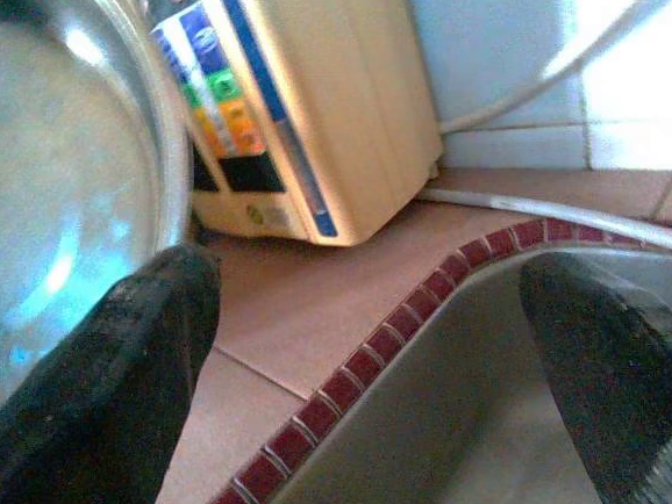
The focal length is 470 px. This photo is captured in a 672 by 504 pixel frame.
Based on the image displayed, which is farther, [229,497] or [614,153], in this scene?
[614,153]

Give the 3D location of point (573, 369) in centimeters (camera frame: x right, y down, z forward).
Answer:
(4.2, 2.1, 8.1)

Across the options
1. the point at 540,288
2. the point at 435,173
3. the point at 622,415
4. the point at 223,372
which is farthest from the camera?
the point at 435,173

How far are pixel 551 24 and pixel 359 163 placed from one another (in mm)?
161

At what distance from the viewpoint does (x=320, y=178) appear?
0.306 m

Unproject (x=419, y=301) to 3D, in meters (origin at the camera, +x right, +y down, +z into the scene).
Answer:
(0.052, 0.031, 0.292)

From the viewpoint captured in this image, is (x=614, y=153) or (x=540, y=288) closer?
(x=540, y=288)

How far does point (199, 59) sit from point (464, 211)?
0.721 feet

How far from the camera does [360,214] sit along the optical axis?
324 mm

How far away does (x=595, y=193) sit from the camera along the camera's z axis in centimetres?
31.9

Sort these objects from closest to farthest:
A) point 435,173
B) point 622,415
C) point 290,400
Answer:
point 622,415 < point 290,400 < point 435,173

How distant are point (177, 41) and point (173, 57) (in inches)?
0.58

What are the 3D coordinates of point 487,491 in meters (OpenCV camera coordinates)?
(0.103, 0.164, 0.318)

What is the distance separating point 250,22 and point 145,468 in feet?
0.836

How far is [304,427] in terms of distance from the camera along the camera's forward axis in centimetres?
23.9

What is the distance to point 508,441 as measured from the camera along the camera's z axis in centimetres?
33.0

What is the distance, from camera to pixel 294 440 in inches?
9.20

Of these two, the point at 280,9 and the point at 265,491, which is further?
the point at 280,9

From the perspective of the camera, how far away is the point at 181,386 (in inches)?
3.03

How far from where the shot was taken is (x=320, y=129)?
291 mm

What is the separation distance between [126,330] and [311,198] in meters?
0.261

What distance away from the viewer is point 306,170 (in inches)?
12.09
